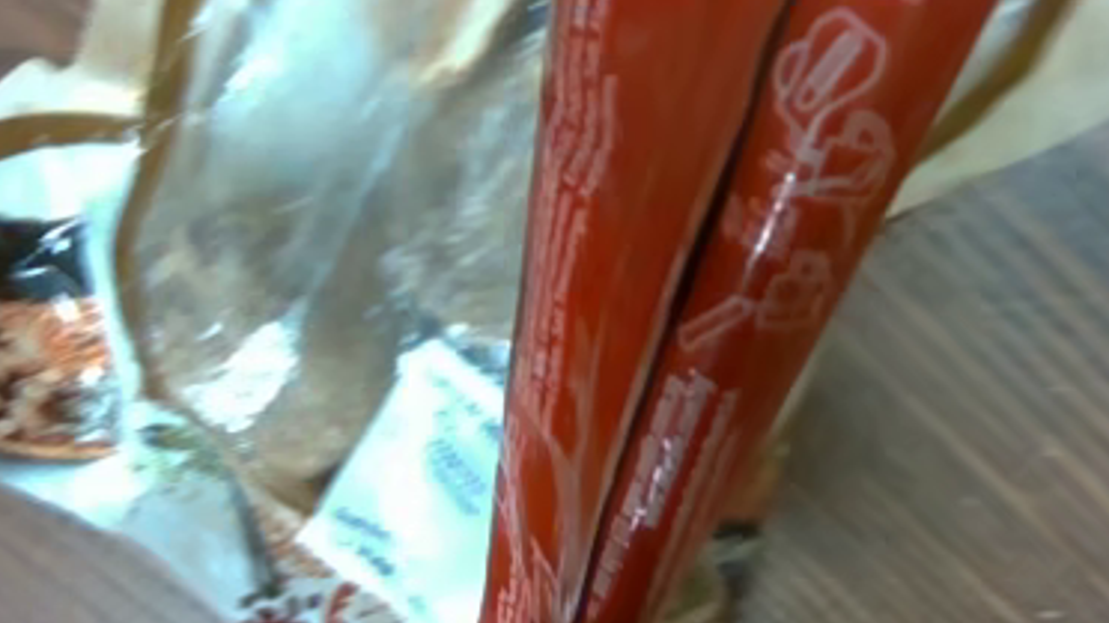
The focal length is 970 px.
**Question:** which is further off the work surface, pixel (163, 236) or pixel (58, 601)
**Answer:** pixel (163, 236)

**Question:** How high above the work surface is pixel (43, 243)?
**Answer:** 1in

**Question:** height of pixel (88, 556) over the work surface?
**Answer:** 0in

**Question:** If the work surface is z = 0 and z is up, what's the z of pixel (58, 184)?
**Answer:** 1in

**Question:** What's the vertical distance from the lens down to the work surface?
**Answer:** 6in

